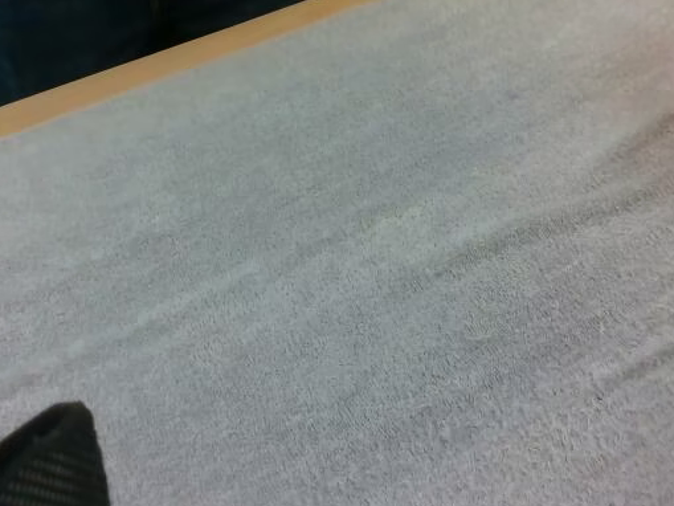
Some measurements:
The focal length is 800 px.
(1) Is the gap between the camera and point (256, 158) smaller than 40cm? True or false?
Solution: false
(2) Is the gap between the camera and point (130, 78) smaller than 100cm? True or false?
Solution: true
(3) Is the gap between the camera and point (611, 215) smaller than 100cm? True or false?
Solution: true
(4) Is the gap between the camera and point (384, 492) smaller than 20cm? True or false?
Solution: false
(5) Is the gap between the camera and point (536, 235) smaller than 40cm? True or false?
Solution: false
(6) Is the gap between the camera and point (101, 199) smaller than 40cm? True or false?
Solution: false
